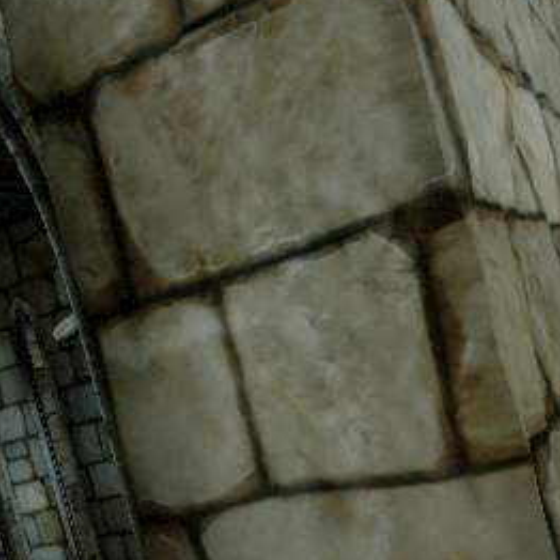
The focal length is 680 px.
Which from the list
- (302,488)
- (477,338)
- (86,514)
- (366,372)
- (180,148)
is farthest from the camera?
(86,514)

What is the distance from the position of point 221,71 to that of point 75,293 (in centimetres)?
83

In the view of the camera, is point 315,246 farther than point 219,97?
No

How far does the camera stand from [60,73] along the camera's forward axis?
125 centimetres

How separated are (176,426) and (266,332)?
24cm

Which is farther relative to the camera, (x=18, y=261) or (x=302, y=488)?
(x=18, y=261)

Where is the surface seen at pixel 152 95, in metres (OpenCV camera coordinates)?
(-0.19, -0.28, 1.15)

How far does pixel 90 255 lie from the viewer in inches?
48.4

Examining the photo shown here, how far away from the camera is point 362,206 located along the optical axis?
953 mm

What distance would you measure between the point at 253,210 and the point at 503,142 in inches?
19.8

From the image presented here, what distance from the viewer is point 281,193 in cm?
103

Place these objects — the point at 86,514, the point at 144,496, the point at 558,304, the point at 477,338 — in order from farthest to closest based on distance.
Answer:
the point at 86,514, the point at 558,304, the point at 144,496, the point at 477,338

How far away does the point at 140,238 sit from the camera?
116cm

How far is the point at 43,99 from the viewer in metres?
1.27

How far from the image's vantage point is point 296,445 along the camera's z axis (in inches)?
40.5

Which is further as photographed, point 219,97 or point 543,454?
point 219,97

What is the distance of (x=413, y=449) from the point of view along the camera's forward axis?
920mm

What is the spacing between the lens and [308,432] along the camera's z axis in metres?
1.01

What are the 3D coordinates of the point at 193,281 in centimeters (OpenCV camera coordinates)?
(-13, 1, 112)

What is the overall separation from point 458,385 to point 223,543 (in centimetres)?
49

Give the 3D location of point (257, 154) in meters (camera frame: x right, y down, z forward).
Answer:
(-0.03, -0.18, 1.04)

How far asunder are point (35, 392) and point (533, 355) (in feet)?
21.4

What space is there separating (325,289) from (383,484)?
293mm
